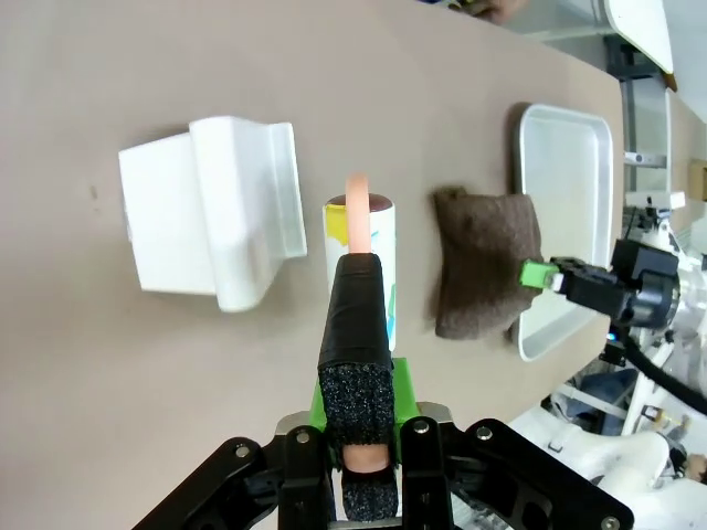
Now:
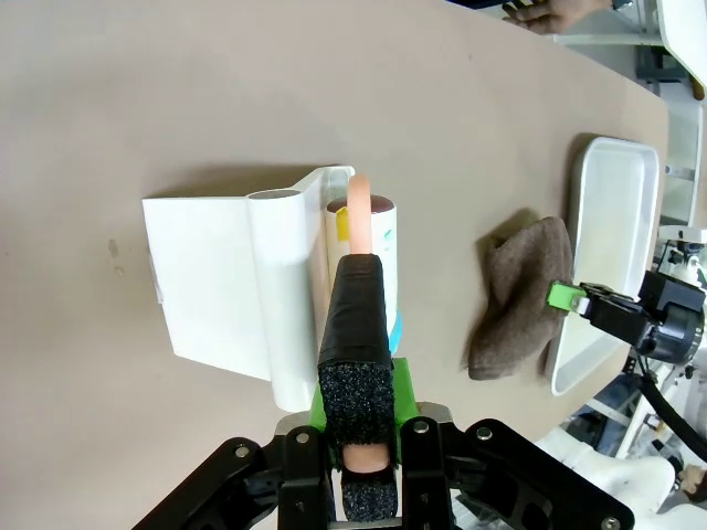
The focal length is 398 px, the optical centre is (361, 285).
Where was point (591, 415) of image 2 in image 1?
[589, 414]
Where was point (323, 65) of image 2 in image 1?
[262, 46]
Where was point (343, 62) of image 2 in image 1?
[279, 43]
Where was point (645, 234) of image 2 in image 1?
[606, 204]
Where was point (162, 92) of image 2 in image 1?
[134, 70]
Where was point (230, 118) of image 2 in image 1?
[187, 89]
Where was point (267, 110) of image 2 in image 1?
[217, 83]
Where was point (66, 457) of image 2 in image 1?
[43, 394]
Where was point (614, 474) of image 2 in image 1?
[605, 451]
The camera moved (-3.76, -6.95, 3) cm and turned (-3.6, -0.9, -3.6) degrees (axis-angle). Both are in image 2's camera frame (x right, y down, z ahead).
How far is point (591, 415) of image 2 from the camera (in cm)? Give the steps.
Match in image 1: (589, 414)
Lens distortion: too large to triangulate
Estimated depth ~ 218.1 cm
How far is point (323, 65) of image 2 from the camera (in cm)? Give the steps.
Match in image 1: (262, 46)
Lens distortion: too large to triangulate
Estimated depth ~ 23.3 cm
